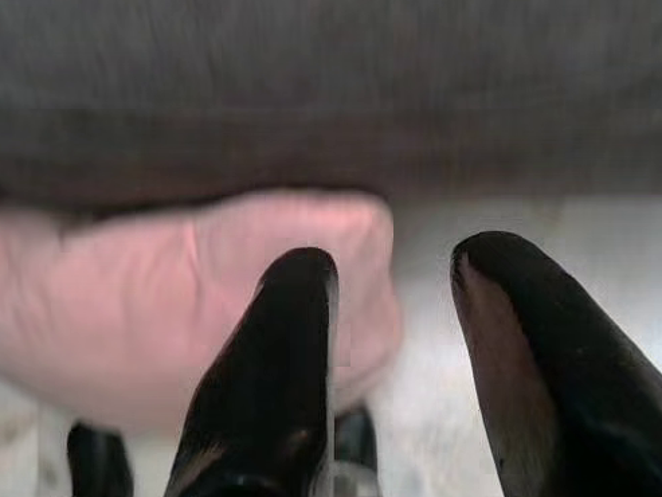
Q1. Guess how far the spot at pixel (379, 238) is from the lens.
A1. 15.1 in

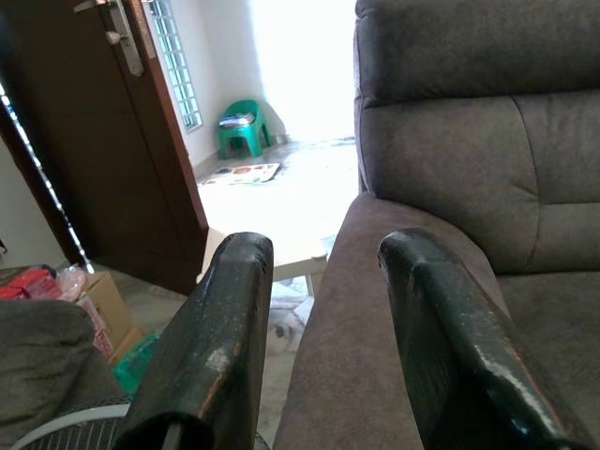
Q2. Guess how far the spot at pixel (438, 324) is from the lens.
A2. 2.5 in

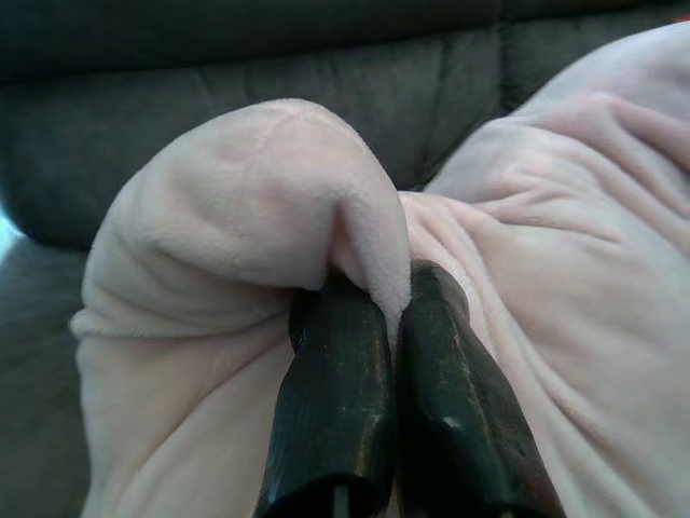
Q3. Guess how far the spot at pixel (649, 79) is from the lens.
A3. 6.2 in

